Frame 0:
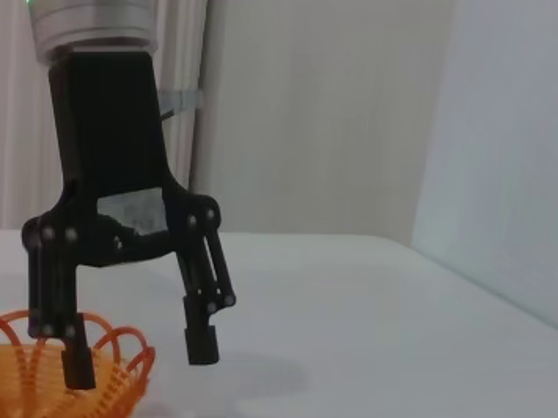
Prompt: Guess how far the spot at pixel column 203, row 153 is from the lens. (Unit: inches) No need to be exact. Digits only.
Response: 77

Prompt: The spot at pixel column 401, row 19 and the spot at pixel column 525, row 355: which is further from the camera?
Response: spot at pixel column 401, row 19

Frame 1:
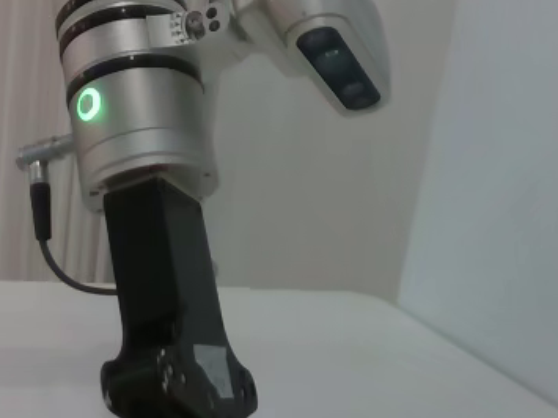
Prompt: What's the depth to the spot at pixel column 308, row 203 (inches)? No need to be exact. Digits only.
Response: 56

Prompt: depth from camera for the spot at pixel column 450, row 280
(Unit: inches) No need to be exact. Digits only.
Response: 32

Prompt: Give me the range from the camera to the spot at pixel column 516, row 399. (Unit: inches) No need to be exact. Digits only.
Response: 27

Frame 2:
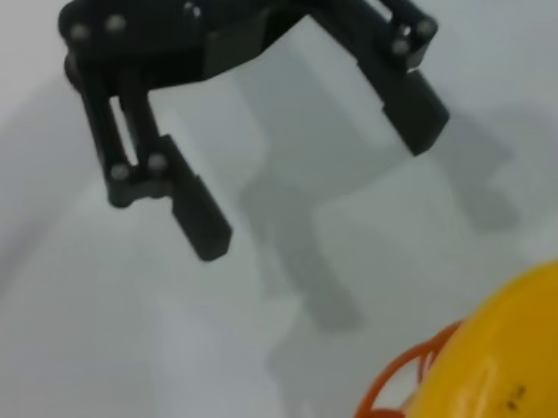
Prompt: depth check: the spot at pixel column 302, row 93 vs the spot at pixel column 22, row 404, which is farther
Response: spot at pixel column 302, row 93

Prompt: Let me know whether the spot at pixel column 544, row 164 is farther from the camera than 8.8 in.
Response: yes

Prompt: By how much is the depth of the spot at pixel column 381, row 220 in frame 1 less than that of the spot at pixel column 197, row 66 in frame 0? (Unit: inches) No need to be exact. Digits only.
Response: 27

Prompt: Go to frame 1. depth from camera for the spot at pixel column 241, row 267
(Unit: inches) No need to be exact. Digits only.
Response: 66

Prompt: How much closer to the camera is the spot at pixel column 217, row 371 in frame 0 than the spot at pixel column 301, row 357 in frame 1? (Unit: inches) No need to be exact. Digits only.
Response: 6

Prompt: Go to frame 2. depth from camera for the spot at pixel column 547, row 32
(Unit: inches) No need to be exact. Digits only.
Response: 16

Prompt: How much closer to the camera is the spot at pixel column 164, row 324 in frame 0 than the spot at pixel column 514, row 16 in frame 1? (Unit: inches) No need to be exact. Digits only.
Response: 6

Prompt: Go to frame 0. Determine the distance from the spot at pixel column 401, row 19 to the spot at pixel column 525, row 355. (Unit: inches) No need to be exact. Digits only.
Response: 26

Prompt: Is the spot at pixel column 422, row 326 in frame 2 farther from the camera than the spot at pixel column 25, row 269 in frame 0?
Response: no

